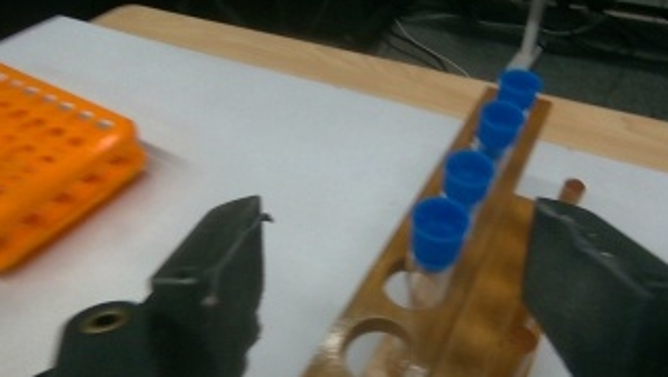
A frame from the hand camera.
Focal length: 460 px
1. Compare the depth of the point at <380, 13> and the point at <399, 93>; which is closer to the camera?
point at <399, 93>
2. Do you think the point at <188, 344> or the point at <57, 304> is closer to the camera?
point at <188, 344>
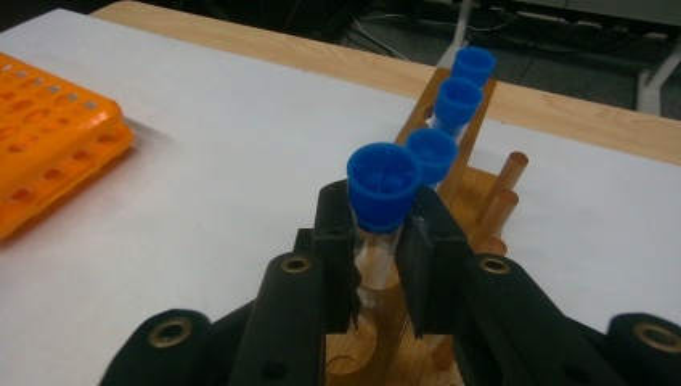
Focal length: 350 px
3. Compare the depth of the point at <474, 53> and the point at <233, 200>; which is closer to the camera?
point at <474, 53>
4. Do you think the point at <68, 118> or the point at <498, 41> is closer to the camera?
point at <68, 118>
